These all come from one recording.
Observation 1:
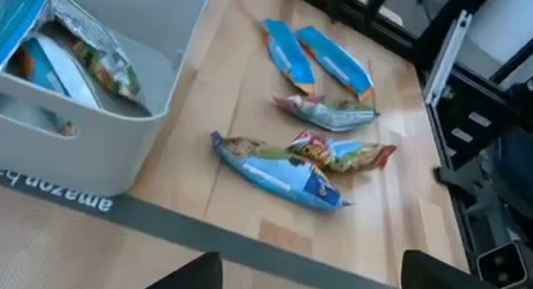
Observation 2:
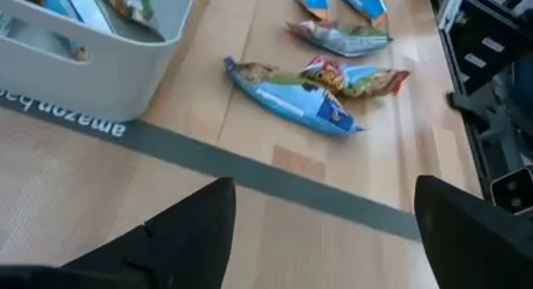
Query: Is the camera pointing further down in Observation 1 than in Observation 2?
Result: no
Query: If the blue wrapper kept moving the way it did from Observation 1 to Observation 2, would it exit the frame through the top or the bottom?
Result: the top
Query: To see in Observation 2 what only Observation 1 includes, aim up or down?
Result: up
